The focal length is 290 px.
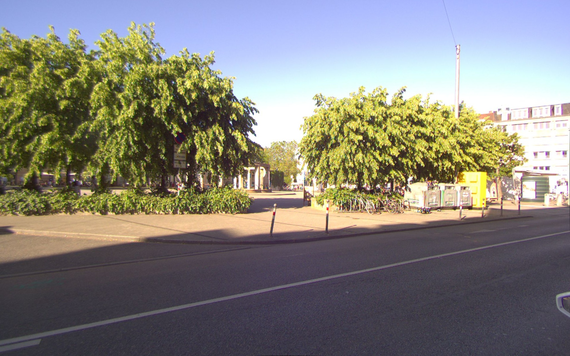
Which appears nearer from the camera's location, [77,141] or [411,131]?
[77,141]

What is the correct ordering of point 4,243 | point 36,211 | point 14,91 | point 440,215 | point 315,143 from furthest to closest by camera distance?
point 315,143, point 440,215, point 36,211, point 14,91, point 4,243

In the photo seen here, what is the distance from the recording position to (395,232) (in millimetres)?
9628

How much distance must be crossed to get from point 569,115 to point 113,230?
85522 mm

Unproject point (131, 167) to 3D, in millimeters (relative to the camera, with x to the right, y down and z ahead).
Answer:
(-6498, -499, 12165)

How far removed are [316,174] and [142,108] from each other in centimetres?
990

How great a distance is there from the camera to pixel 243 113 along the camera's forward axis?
1517 cm

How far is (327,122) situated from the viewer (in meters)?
16.8

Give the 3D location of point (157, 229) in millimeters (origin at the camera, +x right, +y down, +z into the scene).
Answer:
(-4051, 1490, 9106)

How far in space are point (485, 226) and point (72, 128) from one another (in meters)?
16.7

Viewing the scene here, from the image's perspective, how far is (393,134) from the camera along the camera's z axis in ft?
53.4

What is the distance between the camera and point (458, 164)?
70.4ft

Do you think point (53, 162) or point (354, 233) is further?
point (53, 162)

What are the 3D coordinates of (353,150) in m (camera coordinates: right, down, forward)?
(3.58, -1.55, 15.88)

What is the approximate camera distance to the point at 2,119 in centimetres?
1131

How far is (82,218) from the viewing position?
10697 mm

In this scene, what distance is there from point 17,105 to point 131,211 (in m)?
5.58

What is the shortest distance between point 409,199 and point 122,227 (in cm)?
1512

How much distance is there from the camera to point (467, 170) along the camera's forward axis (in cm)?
1997

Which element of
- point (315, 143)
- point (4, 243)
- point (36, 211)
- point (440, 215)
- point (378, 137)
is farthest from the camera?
point (315, 143)

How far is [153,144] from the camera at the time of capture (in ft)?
41.3

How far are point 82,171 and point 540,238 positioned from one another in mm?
15960

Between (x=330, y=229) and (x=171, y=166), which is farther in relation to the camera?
(x=171, y=166)
